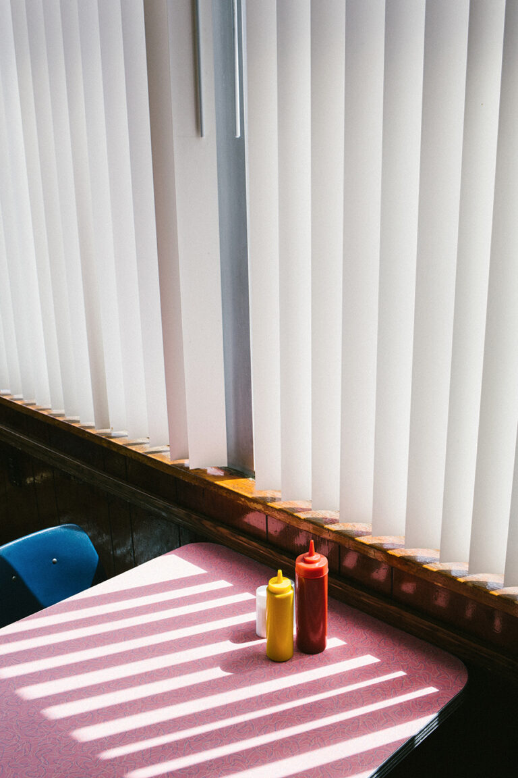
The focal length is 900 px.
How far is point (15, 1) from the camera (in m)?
2.611
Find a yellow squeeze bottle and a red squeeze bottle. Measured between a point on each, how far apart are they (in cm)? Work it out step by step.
Yellow squeeze bottle: at (280, 618), depth ≈ 176.9 cm
Red squeeze bottle: at (311, 600), depth ≈ 179.6 cm
Gap in the image plane ≈ 7.0 cm
Depth gap = 179.6 - 176.9 = 2.7 cm
Distance = √(gap in the image plane² + depth gap²) = √(7.0² + 2.7²) = 7.5 cm
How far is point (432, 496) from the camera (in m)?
1.852
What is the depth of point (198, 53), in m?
2.136
